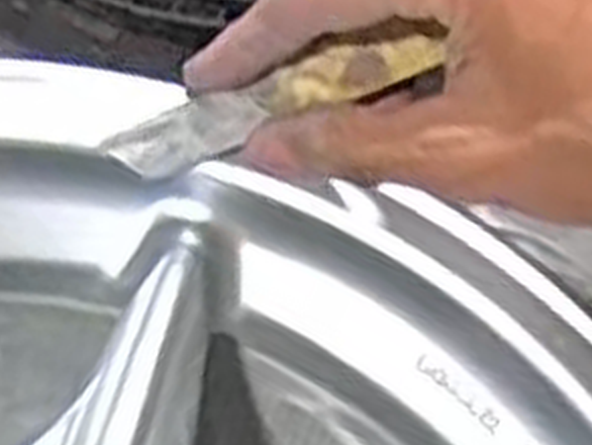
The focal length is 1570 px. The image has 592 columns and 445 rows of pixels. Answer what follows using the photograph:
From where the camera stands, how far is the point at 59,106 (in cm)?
44.2

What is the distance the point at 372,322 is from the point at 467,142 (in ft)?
0.256

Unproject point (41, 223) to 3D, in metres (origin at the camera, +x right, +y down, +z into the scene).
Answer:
(-0.073, 0.000, 0.451)

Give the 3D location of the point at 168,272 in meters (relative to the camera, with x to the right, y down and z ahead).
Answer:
(-0.035, 0.014, 0.432)

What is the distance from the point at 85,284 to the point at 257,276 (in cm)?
5.2

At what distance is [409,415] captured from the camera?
0.457 meters

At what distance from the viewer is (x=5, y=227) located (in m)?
0.450

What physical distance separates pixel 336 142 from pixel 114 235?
0.078m

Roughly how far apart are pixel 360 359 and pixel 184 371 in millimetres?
56

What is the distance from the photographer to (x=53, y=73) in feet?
1.460

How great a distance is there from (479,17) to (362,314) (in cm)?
10.4

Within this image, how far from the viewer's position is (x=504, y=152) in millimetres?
389

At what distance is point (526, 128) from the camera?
388 millimetres

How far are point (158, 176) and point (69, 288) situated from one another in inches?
1.96

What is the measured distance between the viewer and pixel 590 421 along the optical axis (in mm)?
429

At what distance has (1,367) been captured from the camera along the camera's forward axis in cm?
49.7

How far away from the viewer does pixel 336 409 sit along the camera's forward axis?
1.552ft

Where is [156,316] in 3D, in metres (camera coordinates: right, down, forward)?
(-0.037, 0.025, 0.422)
